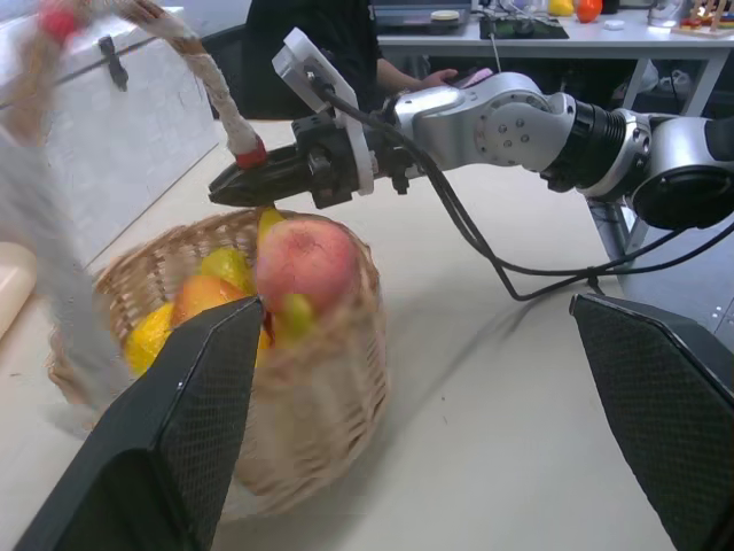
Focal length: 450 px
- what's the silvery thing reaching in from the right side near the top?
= it's a silver and black robot arm with cables hanging off it.
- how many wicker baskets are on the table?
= just one
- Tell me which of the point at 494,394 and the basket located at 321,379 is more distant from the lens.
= point at 494,394
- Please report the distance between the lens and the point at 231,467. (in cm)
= 7.7
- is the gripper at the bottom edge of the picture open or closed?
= it's open, with a wide gap between its two dark fingers.
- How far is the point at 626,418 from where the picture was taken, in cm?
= 8.1
